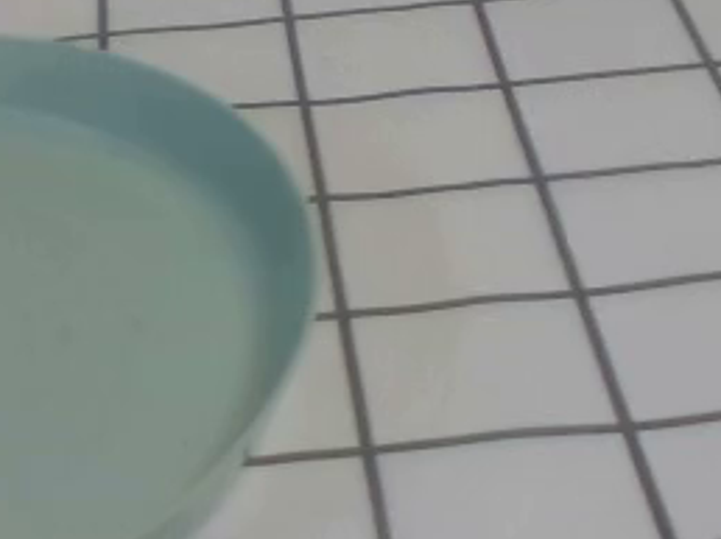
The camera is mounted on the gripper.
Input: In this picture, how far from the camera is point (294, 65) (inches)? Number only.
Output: 16.9
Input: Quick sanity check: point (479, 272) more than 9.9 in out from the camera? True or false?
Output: true
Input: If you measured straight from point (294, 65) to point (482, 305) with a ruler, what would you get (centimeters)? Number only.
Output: 10.6
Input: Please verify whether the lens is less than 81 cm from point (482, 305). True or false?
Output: true
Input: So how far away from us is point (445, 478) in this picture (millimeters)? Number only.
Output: 312
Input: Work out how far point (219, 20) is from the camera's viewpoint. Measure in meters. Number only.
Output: 0.448
